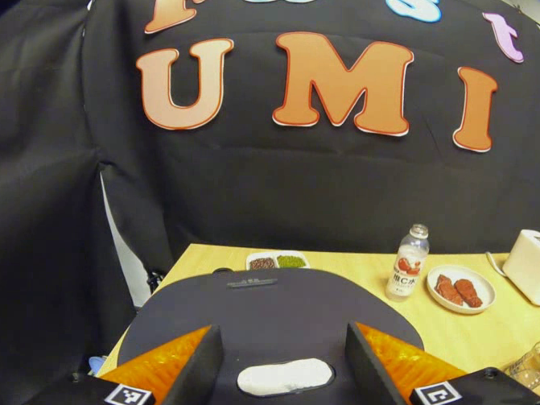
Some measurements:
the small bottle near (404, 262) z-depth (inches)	18.2
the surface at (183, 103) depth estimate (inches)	25.8
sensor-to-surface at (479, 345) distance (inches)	11.6
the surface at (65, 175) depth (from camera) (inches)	23.4
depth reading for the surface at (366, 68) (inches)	21.3
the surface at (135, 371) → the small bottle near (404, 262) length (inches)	20.2
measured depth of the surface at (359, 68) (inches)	21.5
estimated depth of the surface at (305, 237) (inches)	29.5
